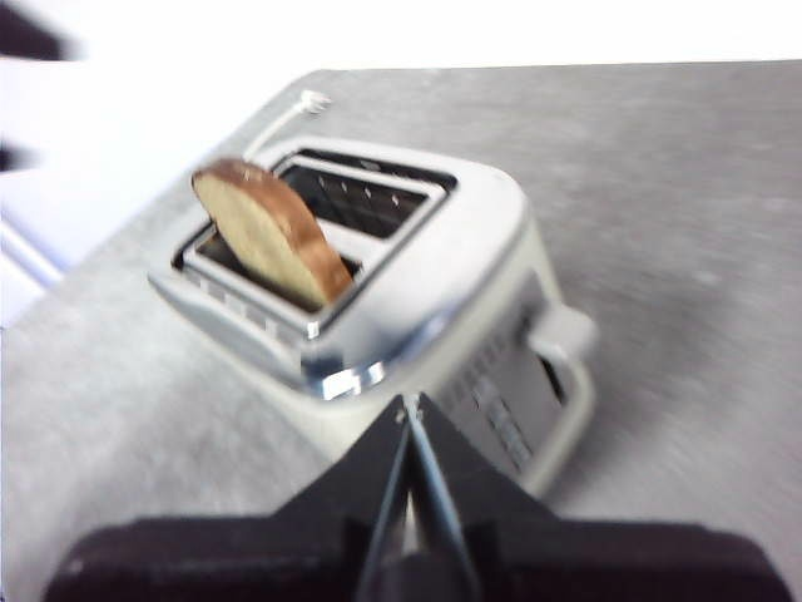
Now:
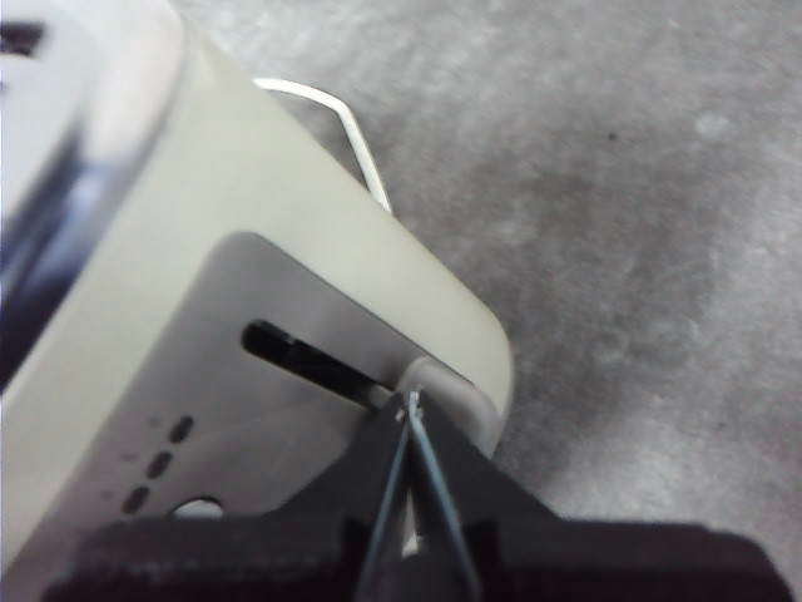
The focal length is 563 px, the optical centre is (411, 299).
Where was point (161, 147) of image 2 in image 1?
[526, 234]
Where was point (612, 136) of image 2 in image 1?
[645, 274]
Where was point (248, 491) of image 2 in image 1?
[504, 384]
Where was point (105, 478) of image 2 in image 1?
[479, 351]
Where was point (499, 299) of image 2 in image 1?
hidden
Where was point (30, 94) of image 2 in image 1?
[466, 206]
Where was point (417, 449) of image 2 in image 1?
on the gripper
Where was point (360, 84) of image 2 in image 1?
hidden
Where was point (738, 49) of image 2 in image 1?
[722, 239]
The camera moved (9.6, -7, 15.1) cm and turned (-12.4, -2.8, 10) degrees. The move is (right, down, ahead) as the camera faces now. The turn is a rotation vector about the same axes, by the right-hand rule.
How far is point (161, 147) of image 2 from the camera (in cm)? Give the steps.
Match in image 1: (526, 234)
Lens distortion: small
With the camera's turn undone = (526, 234) rotated by (12.4, 2.8, -10) degrees = (537, 81)
Shift in x = 537 - 161 = 376 px
Pixels from centre = 537 - 411 = 126 px
Depth = (focal length * move right - pixels from centre * move ahead) / shift = (563 * 9.6 - 126 * 15.1) / 376 = (5404.8 - 1902.6) / 376 = 3502.2 / 376 = 9.3 cm
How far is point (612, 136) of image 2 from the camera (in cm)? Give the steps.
Match in image 1: (645, 274)
Lens distortion: small
With the camera's turn undone = (645, 274) rotated by (12.4, 2.8, -10) degrees = (669, 101)
Shift in x = 669 - 612 = 57 px
Pixels from centre = 669 - 411 = 258 px
Depth = (focal length * move right - pixels from centre * move ahead) / shift = (563 * 9.6 - 258 * 15.1) / 57 = (5404.8 - 3895.8) / 57 = 1509 / 57 = 26.5 cm
